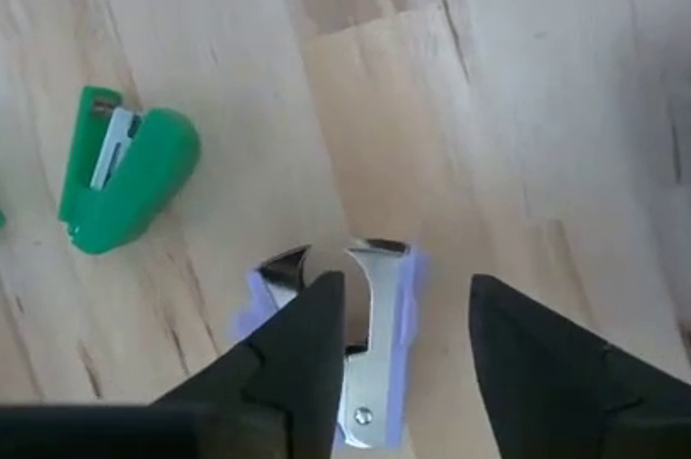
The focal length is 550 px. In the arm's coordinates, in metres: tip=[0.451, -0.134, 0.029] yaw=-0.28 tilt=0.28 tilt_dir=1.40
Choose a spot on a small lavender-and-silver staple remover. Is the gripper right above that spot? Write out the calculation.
Small lavender-and-silver staple remover: at (365, 339)
Going straight down, the gripper lands at: (403, 268)
Offset right in the picture ≈ -0.009 m
Offset up in the picture ≈ -0.019 m
Picture right, in the arm's axes = (cos(yaw), sin(yaw)) = (cos(-0.28), sin(-0.28)) = (0.961, -0.276)
Picture up, in the arm's axes = (-sin(yaw), cos(yaw)) = (0.276, 0.961)
Move = offset right * picture right + offset up * picture up = -0.009 * (0.961, -0.276) + (-0.019) * (0.276, 0.961) = (-0.014, -0.016) m
New position = tip + move = (0.451, -0.134) + (-0.014, -0.016) = (0.437, -0.150) m
Distance to move = sqrt((-0.014)^2 + (-0.016)^2) = 0.021 m
Lined up (within 0.02 m)? 0.021 >= 0.02, so no
